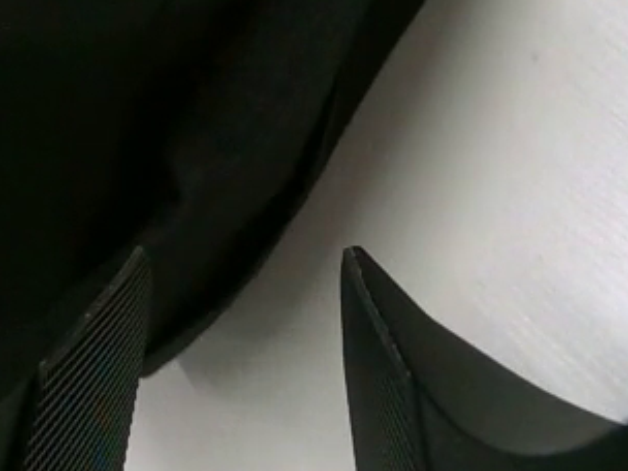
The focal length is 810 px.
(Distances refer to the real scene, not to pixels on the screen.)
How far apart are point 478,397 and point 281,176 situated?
0.171 m

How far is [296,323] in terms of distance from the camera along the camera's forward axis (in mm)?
312

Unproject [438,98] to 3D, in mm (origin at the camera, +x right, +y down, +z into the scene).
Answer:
(45, -50, 294)

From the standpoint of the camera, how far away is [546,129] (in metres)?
0.270

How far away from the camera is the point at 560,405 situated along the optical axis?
0.084m

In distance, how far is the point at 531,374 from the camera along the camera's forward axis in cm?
25.9

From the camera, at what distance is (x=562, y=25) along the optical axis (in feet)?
0.892

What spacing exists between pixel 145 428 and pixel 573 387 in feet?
0.592

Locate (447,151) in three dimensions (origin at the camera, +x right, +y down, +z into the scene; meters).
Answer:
(0.047, -0.030, 0.288)

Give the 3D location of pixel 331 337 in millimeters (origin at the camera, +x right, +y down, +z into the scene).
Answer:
(6, 37, 302)

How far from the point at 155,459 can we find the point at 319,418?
0.083 metres

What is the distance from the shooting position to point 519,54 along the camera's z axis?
0.279m

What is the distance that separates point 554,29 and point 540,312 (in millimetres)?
95

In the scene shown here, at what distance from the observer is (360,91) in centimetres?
30.3

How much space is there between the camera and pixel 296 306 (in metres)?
0.313

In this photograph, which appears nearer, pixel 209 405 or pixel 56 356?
pixel 56 356

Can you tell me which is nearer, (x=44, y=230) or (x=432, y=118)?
(x=44, y=230)

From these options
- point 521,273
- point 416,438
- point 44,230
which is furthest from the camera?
point 521,273

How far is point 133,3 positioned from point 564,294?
0.157 metres

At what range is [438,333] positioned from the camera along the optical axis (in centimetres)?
10.4

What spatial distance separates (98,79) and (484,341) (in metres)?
0.150

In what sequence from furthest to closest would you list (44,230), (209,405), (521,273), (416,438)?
(209,405), (521,273), (44,230), (416,438)
